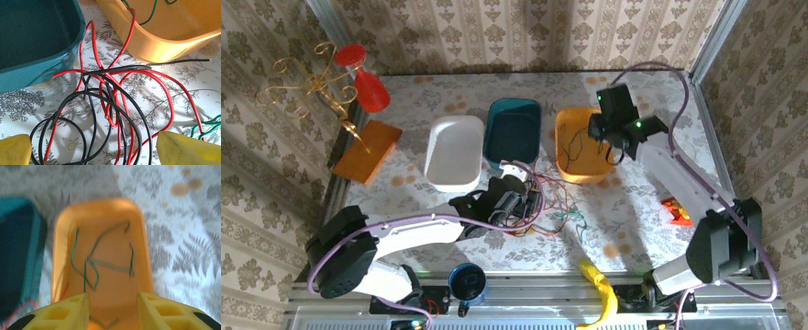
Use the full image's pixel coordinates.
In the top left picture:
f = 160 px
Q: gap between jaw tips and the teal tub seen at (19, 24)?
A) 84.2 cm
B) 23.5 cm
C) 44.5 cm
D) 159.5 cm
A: B) 23.5 cm
